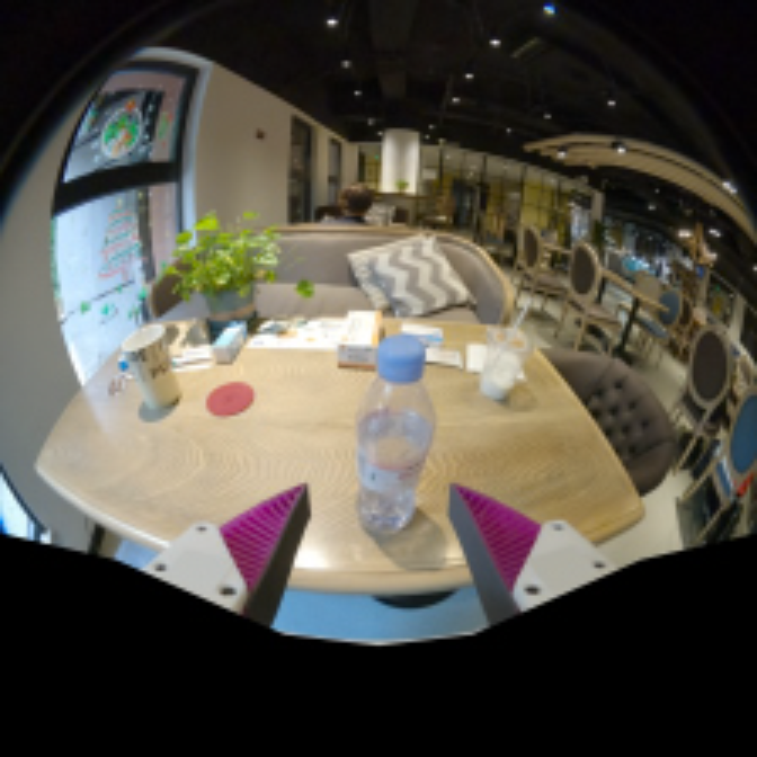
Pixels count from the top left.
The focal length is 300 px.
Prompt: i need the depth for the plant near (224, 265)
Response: Approximately 21 in.

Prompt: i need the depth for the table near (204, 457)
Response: Approximately 14 in.

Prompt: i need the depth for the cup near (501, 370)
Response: Approximately 19 in.

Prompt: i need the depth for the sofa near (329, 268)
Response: Approximately 61 in.

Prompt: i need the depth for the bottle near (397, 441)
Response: Approximately 8 in.

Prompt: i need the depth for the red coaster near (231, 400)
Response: Approximately 18 in.

